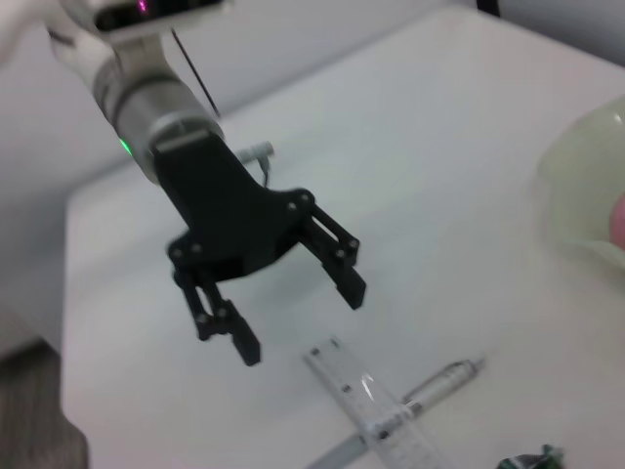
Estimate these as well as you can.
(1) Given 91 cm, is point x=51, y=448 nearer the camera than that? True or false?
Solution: False.
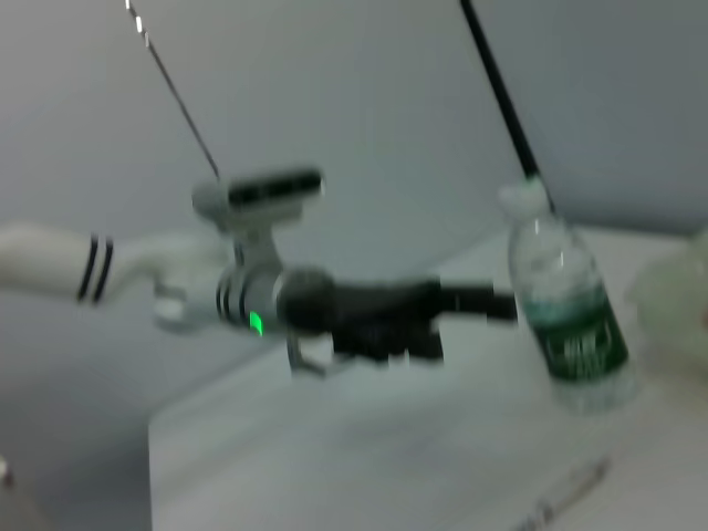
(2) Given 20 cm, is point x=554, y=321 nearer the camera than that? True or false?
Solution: False.
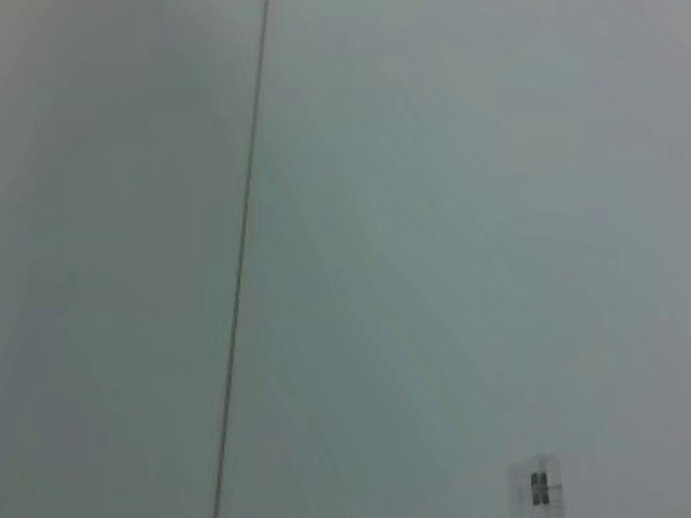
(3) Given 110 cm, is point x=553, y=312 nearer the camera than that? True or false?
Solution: True.
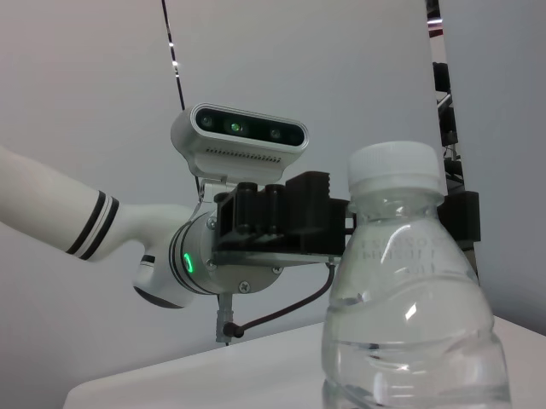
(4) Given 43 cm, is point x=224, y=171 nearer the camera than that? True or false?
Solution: True.
